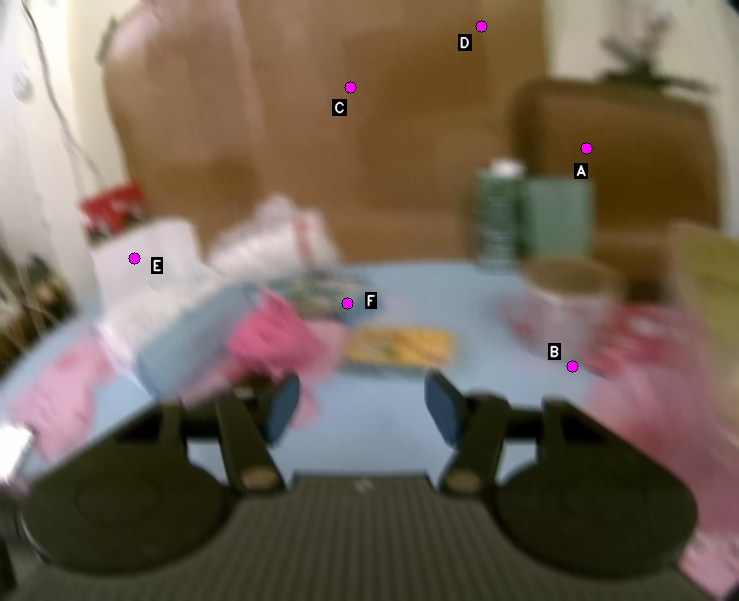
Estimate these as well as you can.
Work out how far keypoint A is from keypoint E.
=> about 52.1 centimetres
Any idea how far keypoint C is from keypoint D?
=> about 19.2 centimetres
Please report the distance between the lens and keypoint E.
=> about 28.1 centimetres
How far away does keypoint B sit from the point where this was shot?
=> about 20.8 centimetres
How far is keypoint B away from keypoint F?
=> about 21.7 centimetres
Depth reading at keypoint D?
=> about 30.6 centimetres
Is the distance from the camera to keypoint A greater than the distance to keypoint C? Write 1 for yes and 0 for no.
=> 0
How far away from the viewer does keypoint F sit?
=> about 34.5 centimetres
